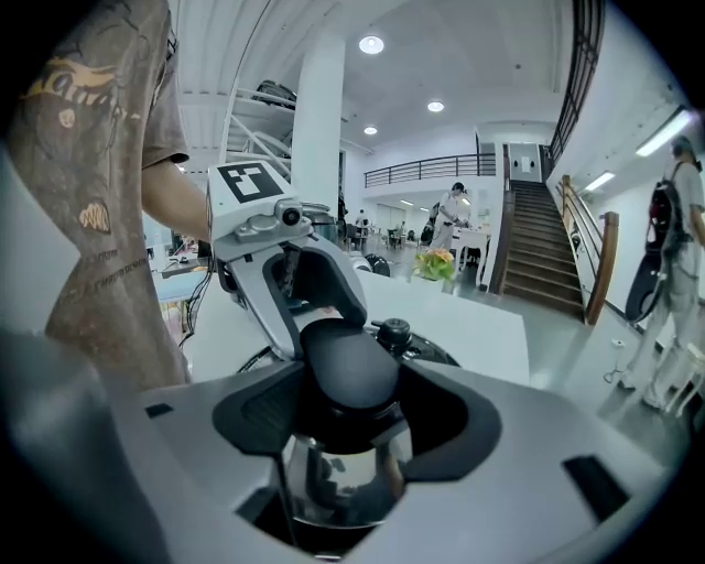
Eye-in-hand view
Q: Camera distance of the point at (x=339, y=290)?
A: about 159 millimeters
Q: Which of the point at (x=331, y=203) and the point at (x=273, y=285) is at the greater distance from the camera?
A: the point at (x=331, y=203)
Q: What depth would a depth sensor at the camera report for the point at (x=208, y=325)?
A: about 285 millimeters
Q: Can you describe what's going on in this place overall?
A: This is a bright, white-walled indoor space with a staircase leading to a railed upper level. In the foreground, grippers are at work around a white table with shiny and black items on it, with a person in a brown T-shirt on the left. Other people are standing around in the background.
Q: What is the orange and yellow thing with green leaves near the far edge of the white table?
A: A bunch of flowers
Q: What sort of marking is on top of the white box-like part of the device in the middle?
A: It has a black and white square pattern, like a fiducial marker.
Q: In this picture, how far from the camera is the handle at (x=347, y=365)?
A: about 97 millimeters
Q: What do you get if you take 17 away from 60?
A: Taking 17 away from 60 leaves 43.
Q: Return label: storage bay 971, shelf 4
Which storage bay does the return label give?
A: The label gives storage bay 971.
